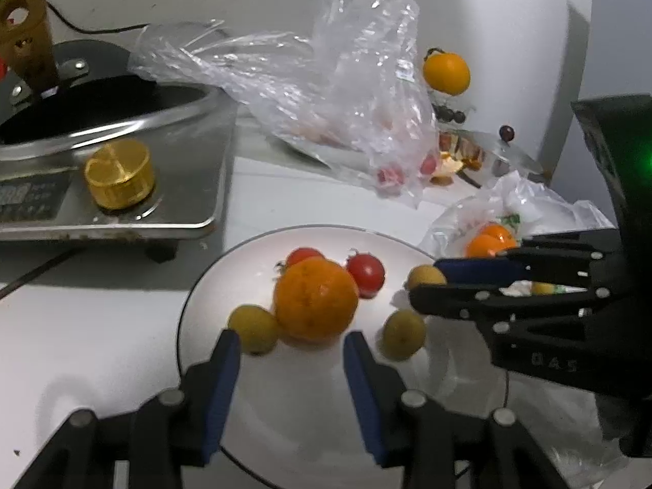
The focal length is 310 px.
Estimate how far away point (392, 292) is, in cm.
20.6
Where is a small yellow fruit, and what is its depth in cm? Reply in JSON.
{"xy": [255, 324], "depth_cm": 15.0}
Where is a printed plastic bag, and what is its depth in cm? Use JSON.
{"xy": [346, 96], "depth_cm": 30.1}
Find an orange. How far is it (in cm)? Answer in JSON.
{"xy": [315, 294], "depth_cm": 14.6}
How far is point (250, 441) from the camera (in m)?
0.110
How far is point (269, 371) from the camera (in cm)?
15.3
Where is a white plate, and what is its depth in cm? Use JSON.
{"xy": [292, 428], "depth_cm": 12.9}
